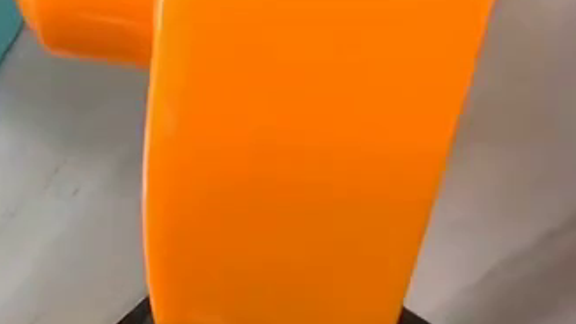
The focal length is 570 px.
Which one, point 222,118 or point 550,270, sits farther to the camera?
point 550,270

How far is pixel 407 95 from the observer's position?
0.212ft

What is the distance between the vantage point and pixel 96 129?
0.492 feet

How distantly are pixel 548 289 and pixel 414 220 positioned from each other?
9.7 cm

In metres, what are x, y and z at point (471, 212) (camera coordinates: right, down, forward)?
(0.044, 0.013, 0.146)

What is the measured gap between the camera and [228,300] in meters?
0.074

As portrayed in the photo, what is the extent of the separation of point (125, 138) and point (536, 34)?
0.099m

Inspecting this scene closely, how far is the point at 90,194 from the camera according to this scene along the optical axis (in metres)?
0.155

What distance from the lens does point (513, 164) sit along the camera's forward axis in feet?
0.466

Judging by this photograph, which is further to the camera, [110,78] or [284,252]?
[110,78]

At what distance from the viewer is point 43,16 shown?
0.073m

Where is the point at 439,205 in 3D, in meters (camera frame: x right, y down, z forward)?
(0.036, 0.011, 0.146)

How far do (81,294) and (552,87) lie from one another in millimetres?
136

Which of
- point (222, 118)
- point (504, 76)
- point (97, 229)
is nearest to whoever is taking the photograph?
point (222, 118)

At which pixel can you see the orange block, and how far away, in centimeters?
(307, 154), 6.7 centimeters

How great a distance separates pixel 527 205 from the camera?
144 millimetres

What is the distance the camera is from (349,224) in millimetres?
70
